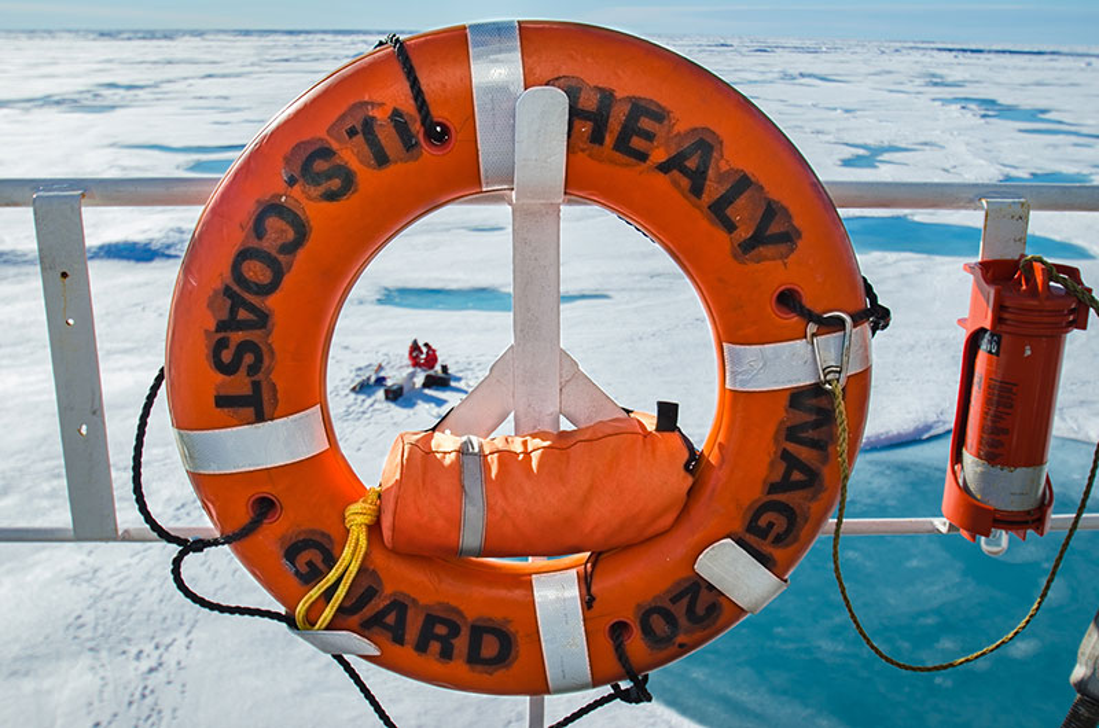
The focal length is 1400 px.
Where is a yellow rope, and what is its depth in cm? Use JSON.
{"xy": [345, 562], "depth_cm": 153.4}
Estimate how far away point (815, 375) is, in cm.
152.1
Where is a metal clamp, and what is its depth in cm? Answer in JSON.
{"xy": [844, 350], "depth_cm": 150.8}
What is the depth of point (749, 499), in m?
1.551
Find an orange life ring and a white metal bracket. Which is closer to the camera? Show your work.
Orange life ring: at (397, 182), depth ~ 147.7 cm
White metal bracket: at (535, 293), depth ~ 163.3 cm
Depths: 147.7 < 163.3
Closer to the camera: orange life ring
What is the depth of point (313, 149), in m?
1.459
